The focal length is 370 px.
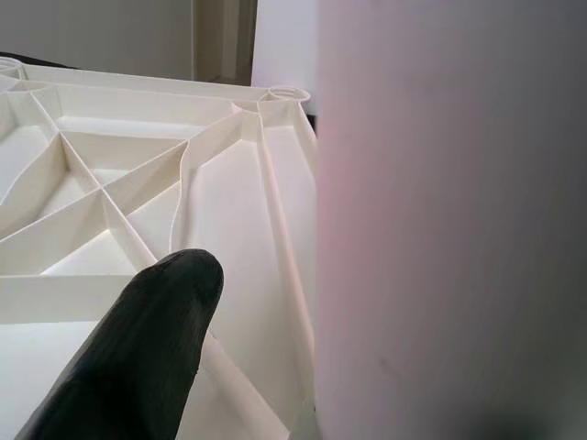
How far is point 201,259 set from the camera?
0.301 ft

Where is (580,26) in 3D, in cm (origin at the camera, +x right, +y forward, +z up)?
(7.8, 10.0, 5.1)

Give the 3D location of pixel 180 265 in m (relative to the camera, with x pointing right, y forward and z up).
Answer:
(-0.026, 0.085, -0.012)

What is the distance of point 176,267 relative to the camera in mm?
84

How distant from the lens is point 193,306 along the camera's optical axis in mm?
81

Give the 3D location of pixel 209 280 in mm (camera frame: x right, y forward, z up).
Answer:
(-21, 92, -16)

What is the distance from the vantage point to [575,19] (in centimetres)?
10.0

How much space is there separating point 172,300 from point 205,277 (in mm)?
16

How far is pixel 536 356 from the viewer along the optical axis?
4.05 inches

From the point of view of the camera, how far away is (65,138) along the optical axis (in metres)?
0.200

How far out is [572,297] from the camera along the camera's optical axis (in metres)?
0.110

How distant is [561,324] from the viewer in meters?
0.103

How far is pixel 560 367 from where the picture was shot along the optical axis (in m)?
0.088
